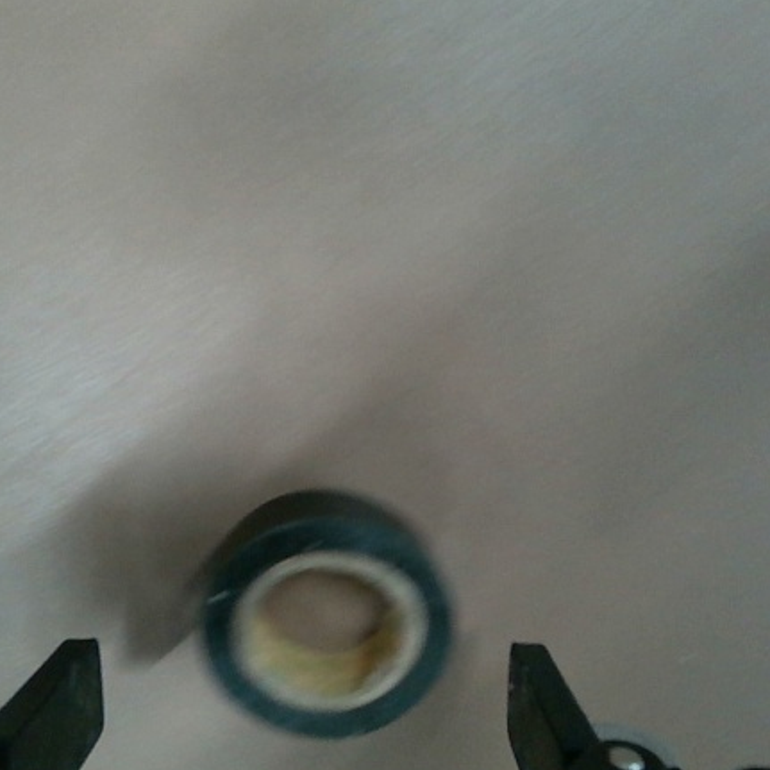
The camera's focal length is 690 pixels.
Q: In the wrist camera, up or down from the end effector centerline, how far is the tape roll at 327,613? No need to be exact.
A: up by 0.02m
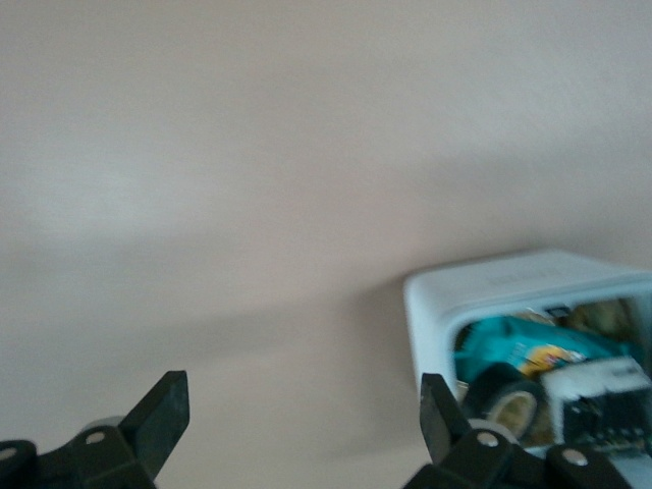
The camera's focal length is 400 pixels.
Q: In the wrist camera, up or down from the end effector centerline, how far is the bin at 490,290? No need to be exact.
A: up by 0.03m
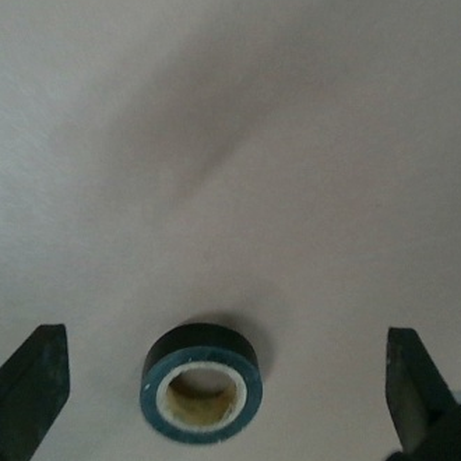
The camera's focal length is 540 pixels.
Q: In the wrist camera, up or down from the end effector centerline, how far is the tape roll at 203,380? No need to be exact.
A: down by 0.05m
